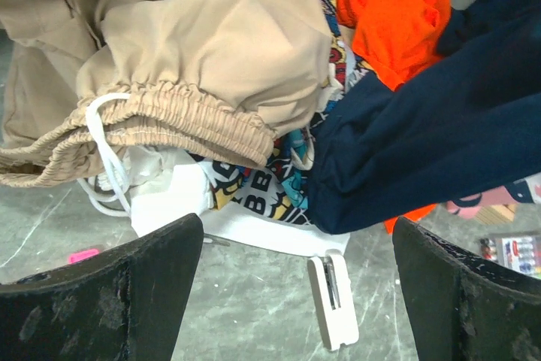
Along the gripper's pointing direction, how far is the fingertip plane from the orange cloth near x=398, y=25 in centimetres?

~32.6cm.

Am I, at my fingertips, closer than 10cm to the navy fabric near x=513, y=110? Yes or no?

No.

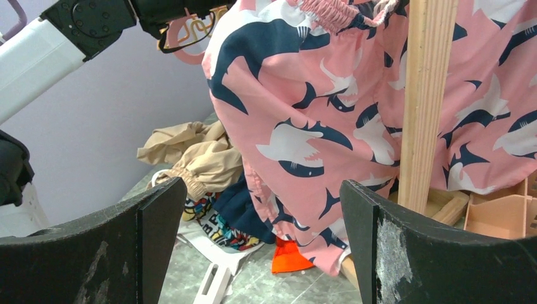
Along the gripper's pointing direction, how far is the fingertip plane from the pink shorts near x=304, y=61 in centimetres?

~13.9cm.

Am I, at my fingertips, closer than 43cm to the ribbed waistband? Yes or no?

Yes.

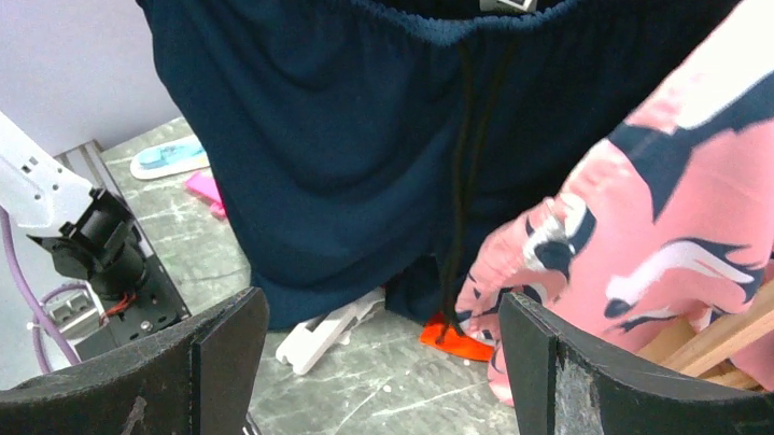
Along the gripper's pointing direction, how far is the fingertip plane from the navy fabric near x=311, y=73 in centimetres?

~18.3cm.

